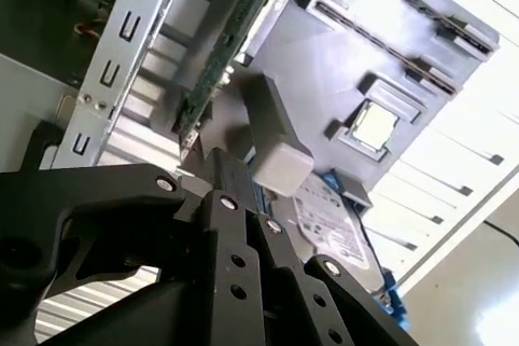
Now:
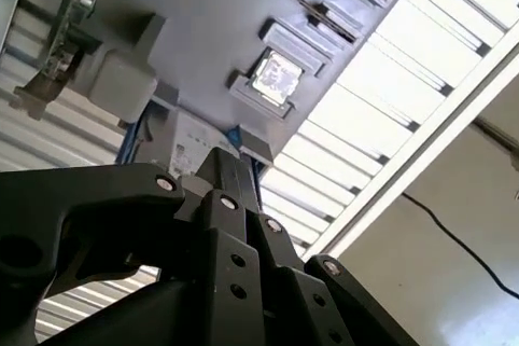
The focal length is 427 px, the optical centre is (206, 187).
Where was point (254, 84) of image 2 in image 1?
[354, 133]
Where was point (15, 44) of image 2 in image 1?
[130, 107]
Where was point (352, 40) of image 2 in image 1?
[452, 91]
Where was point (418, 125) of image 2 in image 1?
[501, 158]
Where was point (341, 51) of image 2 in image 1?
[436, 99]
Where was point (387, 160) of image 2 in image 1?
[470, 191]
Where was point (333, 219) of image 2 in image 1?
[415, 247]
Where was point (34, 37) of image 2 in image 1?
[148, 99]
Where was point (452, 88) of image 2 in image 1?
out of view
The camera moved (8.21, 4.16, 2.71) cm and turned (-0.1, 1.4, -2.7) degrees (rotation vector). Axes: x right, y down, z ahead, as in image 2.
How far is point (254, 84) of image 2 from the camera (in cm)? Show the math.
Same point in image 1: (354, 133)
Lens distortion: small
Without the rotation = (354, 133) rotated by (0.1, -1.4, 2.7) degrees = (345, 139)
Shift in x = 345 - 254 = 91 px
Pixels from centre = 345 - 206 = 139 px
Depth = (focal length * move right - pixels from centre * move ahead) / shift = (427 * 8.21 - 139 * 2.71) / 91 = (3505.67 - 376.69) / 91 = 3128.98 / 91 = 34.4 cm
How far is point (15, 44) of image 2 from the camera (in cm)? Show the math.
Same point in image 1: (130, 107)
Lens distortion: small
Without the rotation = (130, 107) rotated by (0.1, -1.4, 2.7) degrees = (123, 102)
Shift in x = 123 - 15 = 108 px
Pixels from centre = 123 - 206 = -83 px
Depth = (focal length * move right - pixels from centre * move ahead) / shift = (427 * 8.21 - (-83) * 2.71) / 108 = (3505.67 - (-224.93)) / 108 = 3730.6 / 108 = 34.5 cm
